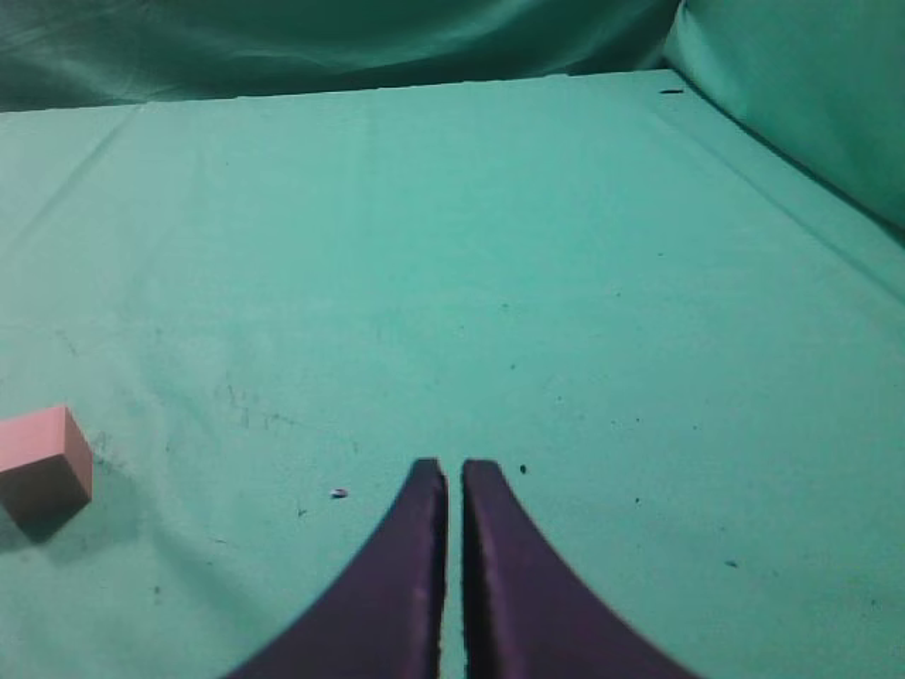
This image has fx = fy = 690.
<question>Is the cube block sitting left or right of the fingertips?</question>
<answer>For the cube block, it's left.</answer>
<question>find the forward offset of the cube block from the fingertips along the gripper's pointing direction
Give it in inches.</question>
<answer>Estimated 5.5 inches.</answer>
